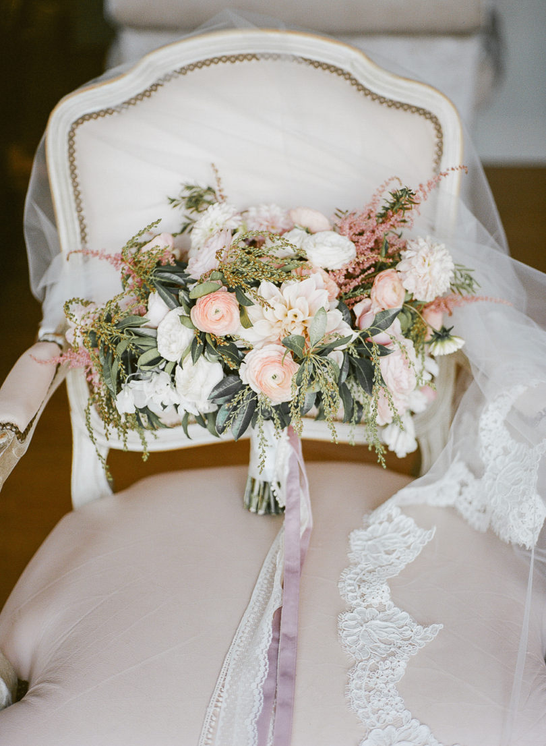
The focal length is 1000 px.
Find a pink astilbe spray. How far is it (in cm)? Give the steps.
Location: (377, 232)
Edges: (338, 286), (458, 166)
Apparent size = sqrt((458 - 338)^2 + (286 - 166)^2) = 170 px
True size: about 18.8 cm
Depth = focal length * true size / apparent size = 1000 * 18.8 / 170 = 110.6 cm
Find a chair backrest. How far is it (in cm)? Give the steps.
Location: (247, 141)
Edges: (61, 235), (427, 85)
Apparent size = sqrt((427 - 61)^2 + (235 - 85)^2) = 396 px
True size: about 49.1 cm
Depth = focal length * true size / apparent size = 1000 * 49.1 / 396 = 124.0 cm
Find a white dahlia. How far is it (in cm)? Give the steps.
Location: (292, 311)
Edges: (240, 332), (334, 303)
Apparent size = sqrt((334 - 240)^2 + (332 - 303)^2) = 98 px
True size: about 10.0 cm
Depth = focal length * true size / apparent size = 1000 * 10.0 / 98 = 102.0 cm
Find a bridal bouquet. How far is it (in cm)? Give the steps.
Location: (272, 320)
Edges: (69, 340), (472, 290)
Apparent size = sqrt((472 - 69)^2 + (340 - 290)^2) = 406 px
True size: about 43.3 cm
Depth = focal length * true size / apparent size = 1000 * 43.3 / 406 = 106.7 cm
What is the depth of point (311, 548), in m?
1.130
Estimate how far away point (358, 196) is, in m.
1.263
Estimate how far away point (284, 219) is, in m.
1.192
